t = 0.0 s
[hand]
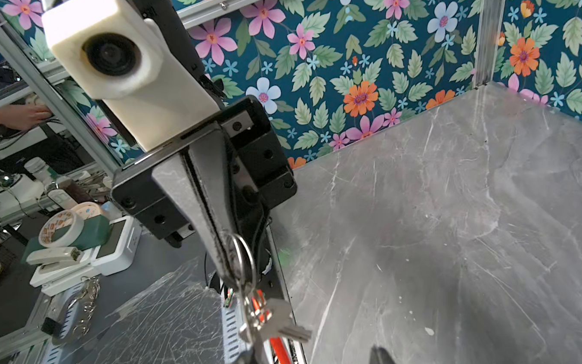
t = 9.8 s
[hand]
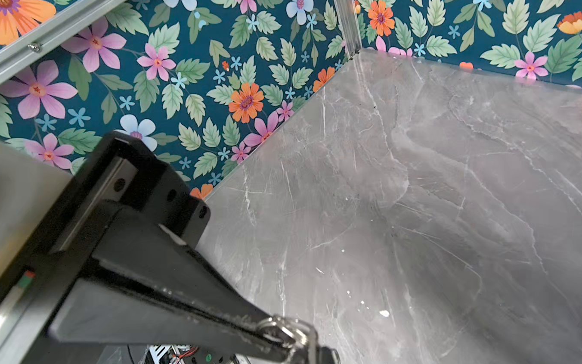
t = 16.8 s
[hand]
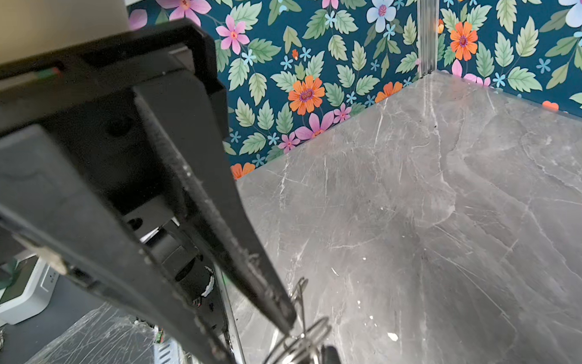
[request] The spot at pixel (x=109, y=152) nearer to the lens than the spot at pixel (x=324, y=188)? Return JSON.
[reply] {"value": true}
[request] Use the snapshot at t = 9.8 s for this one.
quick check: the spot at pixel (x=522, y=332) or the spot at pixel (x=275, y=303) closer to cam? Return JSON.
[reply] {"value": "spot at pixel (x=522, y=332)"}
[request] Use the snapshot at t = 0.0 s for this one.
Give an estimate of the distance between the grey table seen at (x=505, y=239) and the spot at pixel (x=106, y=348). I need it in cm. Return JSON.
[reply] {"value_cm": 75.3}
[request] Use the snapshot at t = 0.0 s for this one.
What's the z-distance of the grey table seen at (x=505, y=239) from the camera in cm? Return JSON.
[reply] {"value_cm": 46.8}
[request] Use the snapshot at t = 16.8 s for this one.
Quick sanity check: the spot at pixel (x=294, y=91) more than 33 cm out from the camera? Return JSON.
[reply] {"value": true}
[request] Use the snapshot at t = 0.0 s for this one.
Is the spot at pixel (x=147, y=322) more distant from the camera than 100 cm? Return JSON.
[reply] {"value": false}
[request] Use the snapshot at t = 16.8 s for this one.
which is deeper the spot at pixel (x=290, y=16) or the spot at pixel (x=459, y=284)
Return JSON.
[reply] {"value": "spot at pixel (x=290, y=16)"}
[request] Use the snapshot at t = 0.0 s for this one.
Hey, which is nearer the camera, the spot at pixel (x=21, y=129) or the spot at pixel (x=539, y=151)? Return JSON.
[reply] {"value": "spot at pixel (x=539, y=151)"}
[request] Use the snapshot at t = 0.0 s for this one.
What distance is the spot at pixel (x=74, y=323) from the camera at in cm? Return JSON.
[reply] {"value_cm": 63.7}
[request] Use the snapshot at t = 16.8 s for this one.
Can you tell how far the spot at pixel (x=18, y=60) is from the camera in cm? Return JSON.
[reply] {"value_cm": 9.4}
